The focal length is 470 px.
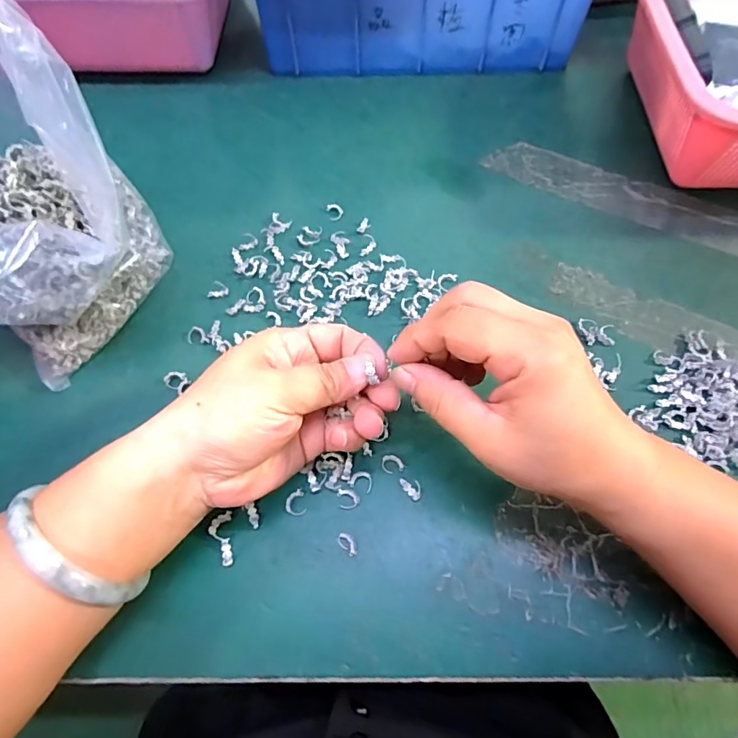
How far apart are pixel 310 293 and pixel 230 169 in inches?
5.80

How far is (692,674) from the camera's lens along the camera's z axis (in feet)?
0.743

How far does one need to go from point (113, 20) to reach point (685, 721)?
48.46 inches

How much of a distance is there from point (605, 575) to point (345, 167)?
336mm

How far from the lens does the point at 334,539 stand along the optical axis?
25.3cm

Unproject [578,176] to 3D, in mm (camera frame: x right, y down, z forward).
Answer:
(165, -151, 372)

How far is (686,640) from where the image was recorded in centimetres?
23.0

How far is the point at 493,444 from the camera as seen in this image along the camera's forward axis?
0.200 metres

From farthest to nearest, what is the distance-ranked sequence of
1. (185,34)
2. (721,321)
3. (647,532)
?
(185,34) > (721,321) > (647,532)

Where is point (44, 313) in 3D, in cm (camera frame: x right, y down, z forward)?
(-18.8, -3.2, 27.5)

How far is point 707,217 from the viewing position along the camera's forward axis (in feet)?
1.143

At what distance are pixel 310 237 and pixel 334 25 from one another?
0.196 metres

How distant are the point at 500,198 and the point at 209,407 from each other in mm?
277

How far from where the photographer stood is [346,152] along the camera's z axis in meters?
0.392

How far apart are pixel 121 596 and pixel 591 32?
58.4 cm

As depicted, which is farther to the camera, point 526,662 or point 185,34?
point 185,34

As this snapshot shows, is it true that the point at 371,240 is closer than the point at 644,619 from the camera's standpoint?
No

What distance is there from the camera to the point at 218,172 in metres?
0.384

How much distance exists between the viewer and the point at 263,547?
0.830ft

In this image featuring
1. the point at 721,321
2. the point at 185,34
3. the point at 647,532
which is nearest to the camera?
the point at 647,532

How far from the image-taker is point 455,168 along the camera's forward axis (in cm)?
38.0

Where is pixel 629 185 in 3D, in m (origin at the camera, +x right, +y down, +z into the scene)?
(0.201, -0.142, 0.365)

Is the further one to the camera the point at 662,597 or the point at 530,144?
the point at 530,144
